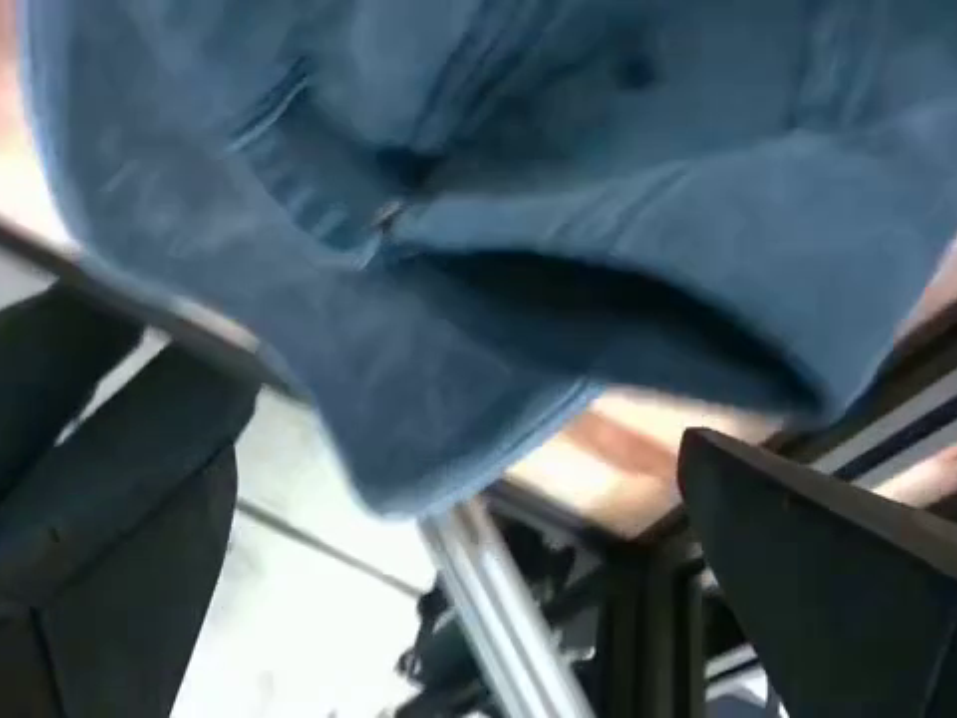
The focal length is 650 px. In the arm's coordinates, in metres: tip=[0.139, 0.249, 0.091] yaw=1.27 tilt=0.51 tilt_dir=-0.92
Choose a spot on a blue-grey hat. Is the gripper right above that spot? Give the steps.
Blue-grey hat: at (495, 240)
Where the gripper would land: (530, 290)
Error right in the picture ≈ -0.007 m
Error up in the picture ≈ 0.017 m
Picture right, in the arm's axes = (cos(yaw), sin(yaw)) = (cos(1.27), sin(1.27)) = (0.296, 0.955)
Picture up, in the arm's axes = (-sin(yaw), cos(yaw)) = (-0.955, 0.296)
Move = error right × picture right + error up × picture up = -0.007 × (0.296, 0.955) + 0.017 × (-0.955, 0.296) = (-0.018, -0.002) m
New position = tip + move = (0.139, 0.249) + (-0.018, -0.002) = (0.121, 0.247) m
Distance to move = √((-0.018)² + (-0.002)²) = 0.018 m
Lined up (within 0.02 m)? 0.018 < 0.02, so yes
